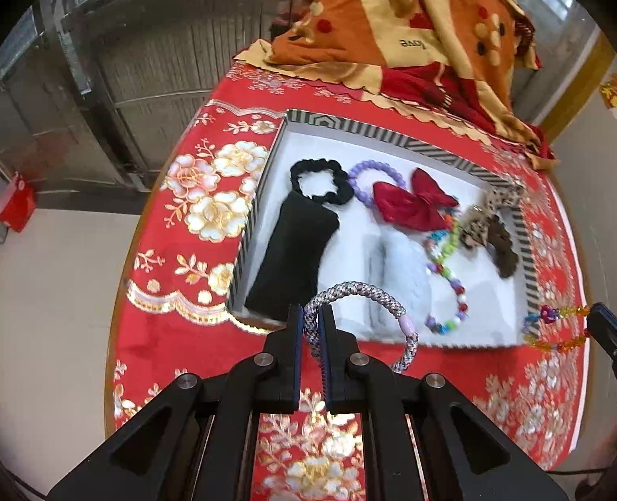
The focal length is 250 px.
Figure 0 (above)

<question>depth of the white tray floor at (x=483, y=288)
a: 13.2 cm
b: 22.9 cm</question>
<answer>b</answer>
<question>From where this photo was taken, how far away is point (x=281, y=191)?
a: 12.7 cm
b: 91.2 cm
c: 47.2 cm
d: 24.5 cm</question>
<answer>d</answer>
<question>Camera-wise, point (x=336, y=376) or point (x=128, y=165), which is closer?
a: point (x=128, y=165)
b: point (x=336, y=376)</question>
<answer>b</answer>
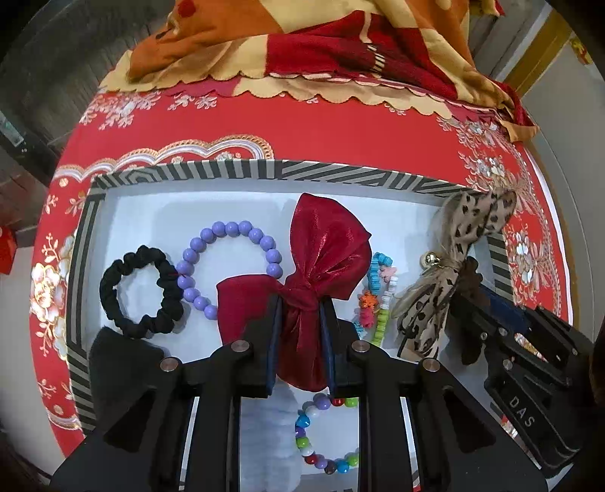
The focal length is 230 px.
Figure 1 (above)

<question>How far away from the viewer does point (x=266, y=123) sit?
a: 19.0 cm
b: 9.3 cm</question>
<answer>a</answer>
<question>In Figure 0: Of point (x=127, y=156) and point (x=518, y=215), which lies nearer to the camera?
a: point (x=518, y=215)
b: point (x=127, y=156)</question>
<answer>a</answer>
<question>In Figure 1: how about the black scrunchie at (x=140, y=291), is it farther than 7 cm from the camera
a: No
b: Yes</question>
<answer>b</answer>
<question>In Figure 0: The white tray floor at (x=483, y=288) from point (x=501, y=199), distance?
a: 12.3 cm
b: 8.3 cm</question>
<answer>a</answer>
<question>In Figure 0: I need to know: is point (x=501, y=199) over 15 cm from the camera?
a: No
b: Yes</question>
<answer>b</answer>
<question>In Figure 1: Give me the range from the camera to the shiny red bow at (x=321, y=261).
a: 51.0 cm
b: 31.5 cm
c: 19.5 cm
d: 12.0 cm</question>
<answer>d</answer>
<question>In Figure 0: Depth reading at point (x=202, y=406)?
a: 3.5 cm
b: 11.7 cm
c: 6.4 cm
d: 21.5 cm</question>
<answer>c</answer>
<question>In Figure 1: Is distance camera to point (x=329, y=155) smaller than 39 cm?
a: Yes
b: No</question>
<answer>a</answer>
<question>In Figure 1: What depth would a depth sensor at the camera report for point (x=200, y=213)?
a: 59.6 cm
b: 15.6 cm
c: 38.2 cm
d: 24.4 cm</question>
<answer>b</answer>
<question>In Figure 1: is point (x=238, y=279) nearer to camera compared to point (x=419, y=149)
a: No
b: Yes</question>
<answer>b</answer>
